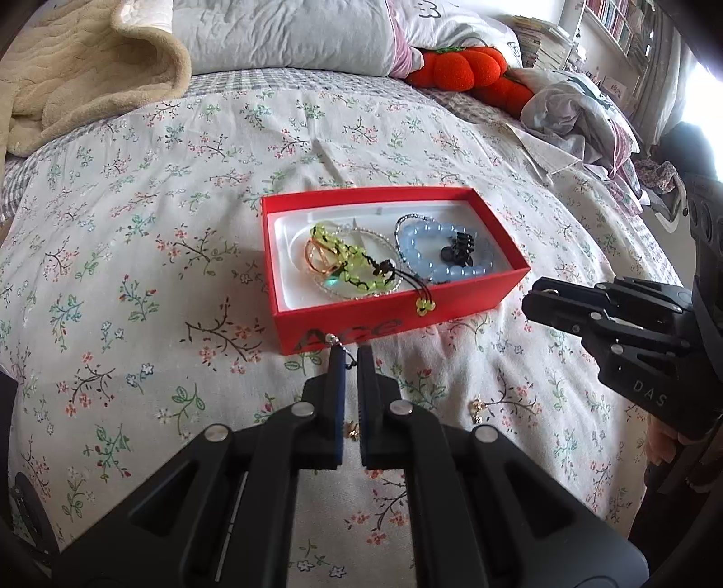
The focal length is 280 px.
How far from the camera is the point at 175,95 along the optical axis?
28.8 centimetres

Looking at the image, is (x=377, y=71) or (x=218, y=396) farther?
(x=377, y=71)

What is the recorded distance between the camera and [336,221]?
19.8 cm

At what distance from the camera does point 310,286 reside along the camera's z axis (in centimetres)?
16.6

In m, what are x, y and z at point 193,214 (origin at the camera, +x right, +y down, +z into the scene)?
(-0.145, -0.067, 0.225)

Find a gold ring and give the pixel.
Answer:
(319, 260)

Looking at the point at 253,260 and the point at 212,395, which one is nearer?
the point at 212,395

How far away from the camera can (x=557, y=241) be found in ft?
1.012

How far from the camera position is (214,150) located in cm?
31.0

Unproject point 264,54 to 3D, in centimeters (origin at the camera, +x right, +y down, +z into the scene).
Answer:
(-19.5, -53.1, 45.4)

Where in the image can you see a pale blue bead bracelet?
(434, 247)

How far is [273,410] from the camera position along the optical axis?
14.9 cm

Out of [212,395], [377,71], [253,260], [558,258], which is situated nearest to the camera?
[212,395]

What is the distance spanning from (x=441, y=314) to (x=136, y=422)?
0.712 ft

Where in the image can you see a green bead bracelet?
[348, 267]

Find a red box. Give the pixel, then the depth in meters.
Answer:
(389, 324), 0.172 meters

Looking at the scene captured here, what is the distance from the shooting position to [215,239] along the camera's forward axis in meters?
0.209

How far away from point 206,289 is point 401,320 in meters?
0.137

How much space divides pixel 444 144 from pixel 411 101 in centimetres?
12.4

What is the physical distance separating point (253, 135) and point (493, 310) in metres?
0.357

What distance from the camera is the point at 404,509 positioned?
0.396 ft

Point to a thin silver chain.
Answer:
(332, 339)
